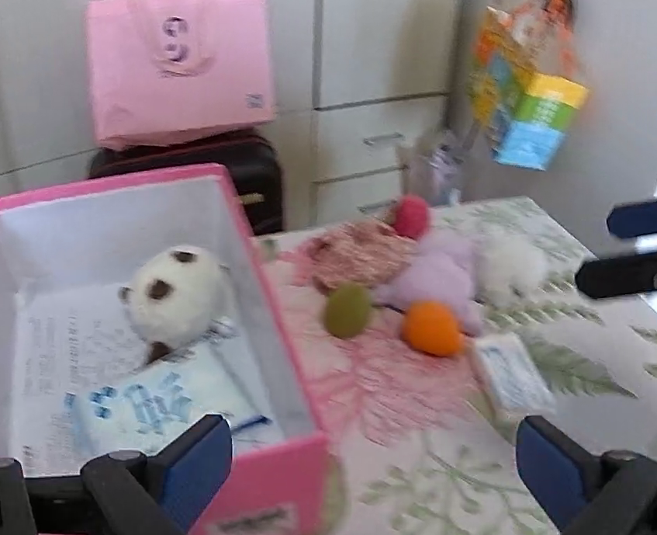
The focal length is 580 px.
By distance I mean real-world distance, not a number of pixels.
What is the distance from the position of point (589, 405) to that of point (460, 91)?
1.032 meters

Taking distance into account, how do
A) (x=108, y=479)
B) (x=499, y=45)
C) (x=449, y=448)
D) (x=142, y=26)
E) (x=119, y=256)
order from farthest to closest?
(x=499, y=45) → (x=142, y=26) → (x=119, y=256) → (x=449, y=448) → (x=108, y=479)

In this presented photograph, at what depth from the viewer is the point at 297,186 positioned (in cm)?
133.6

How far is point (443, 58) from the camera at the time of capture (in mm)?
1287

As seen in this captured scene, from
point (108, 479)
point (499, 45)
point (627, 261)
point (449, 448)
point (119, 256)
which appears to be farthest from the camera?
point (499, 45)

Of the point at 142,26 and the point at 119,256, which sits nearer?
the point at 119,256

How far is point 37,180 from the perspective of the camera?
3.443 ft

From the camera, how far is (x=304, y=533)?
1.056 feet

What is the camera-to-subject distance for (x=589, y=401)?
424mm

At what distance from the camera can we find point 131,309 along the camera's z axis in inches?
16.47

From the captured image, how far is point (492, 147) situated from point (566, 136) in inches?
5.59

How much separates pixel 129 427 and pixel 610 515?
34.2 centimetres

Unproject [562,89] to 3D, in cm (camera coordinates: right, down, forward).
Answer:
(38.6, -30.1, 88.1)

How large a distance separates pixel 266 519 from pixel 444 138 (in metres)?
1.186

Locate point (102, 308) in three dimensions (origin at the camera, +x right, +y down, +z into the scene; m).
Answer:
(-0.199, 0.034, 0.481)

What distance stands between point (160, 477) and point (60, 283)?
43.4cm

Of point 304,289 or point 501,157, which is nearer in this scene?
point 304,289

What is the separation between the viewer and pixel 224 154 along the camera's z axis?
100.8 centimetres

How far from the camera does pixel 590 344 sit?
0.475 m

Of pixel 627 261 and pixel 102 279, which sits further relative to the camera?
pixel 102 279

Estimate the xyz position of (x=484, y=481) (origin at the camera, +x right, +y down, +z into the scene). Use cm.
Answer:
(10.5, 14.6, 36.6)

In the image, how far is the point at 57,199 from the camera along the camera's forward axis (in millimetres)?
440

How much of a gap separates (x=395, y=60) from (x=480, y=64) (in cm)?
23.8
